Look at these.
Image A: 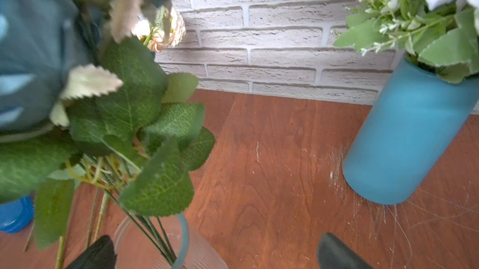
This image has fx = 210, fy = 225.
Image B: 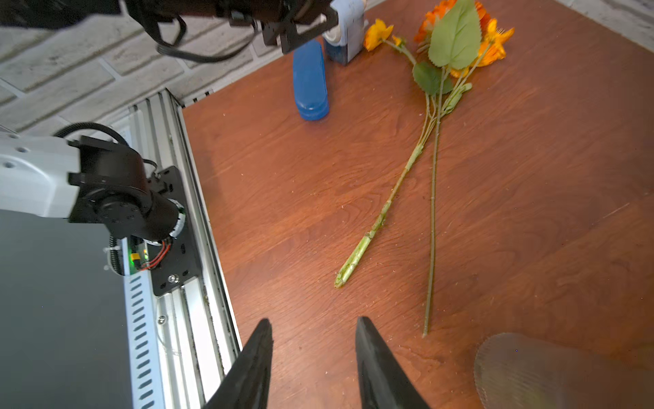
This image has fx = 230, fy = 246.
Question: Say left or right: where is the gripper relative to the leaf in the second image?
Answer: left

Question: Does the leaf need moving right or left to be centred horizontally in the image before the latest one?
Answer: right

